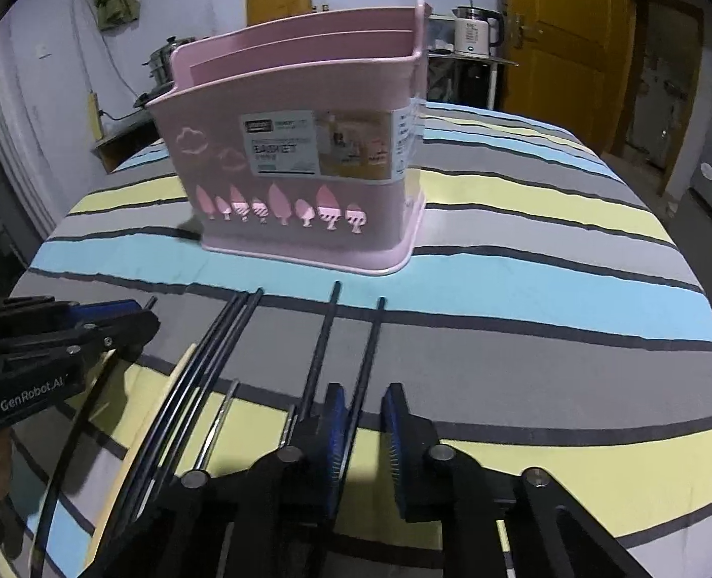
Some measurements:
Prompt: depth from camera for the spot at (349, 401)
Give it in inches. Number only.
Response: 4.7

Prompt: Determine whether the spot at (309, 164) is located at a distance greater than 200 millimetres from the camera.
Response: no

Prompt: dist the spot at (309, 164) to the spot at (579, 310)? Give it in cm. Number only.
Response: 15.4

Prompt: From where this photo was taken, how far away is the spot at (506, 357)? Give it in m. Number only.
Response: 0.125

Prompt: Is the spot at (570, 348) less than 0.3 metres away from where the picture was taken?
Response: yes

